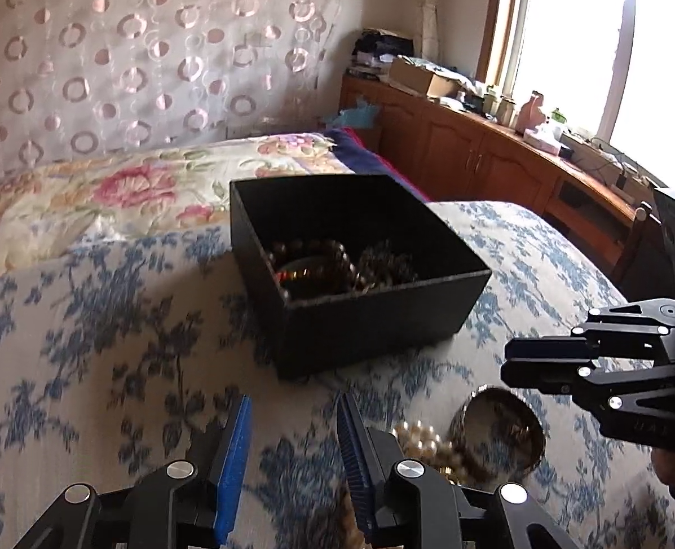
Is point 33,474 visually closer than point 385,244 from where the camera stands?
Yes

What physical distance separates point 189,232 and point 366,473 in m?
0.245

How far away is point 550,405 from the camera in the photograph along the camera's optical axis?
19.3 cm

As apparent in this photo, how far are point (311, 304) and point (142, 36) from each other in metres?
1.974

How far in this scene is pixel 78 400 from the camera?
138mm

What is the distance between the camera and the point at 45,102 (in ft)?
3.827

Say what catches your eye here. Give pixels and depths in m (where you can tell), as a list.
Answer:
- white pearl necklace (413, 441)
- metal bangle (499, 430)
- wooden cabinet (494, 159): 1.345 m
- black open box (353, 277): 0.213 m
- bed (159, 187): 0.916 m

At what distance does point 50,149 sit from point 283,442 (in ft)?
6.827

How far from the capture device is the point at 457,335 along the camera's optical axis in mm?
227

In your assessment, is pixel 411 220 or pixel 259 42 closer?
pixel 411 220

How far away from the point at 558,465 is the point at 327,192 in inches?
9.69

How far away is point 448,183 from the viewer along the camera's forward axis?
5.266 ft

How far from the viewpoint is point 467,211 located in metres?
0.388

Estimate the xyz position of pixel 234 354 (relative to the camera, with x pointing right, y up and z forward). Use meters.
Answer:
(-0.057, -0.044, 0.184)

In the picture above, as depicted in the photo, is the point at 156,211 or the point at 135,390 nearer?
the point at 135,390

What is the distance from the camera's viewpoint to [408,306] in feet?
0.572

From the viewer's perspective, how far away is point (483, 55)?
1577 millimetres

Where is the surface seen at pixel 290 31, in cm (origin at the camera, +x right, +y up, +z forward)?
(-21.9, 144.3, 166.6)
